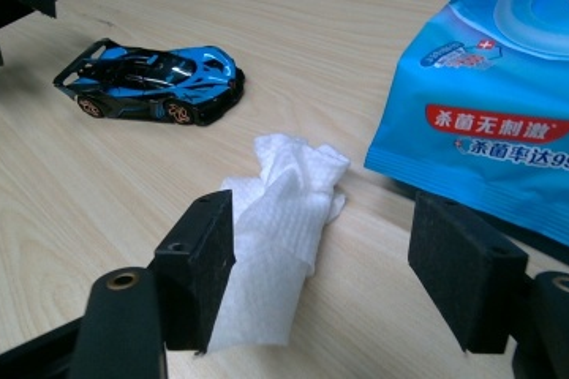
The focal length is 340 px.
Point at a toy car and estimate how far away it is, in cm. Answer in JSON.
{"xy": [179, 86], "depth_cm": 24.9}
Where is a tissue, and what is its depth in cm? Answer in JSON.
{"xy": [288, 201], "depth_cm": 16.1}
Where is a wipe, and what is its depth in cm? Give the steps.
Position in the image: (500, 136)
Edges: (491, 214), (555, 54)
Size in the image = √((555 - 491)² + (214 - 54)²) = 172 px
Actual size ≈ 7.1 cm
Distance = focal length × actual size / size in the image = 340 × 7.1 / 172 = 14.0 cm
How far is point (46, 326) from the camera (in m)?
0.171
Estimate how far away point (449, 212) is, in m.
0.084
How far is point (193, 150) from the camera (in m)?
0.234
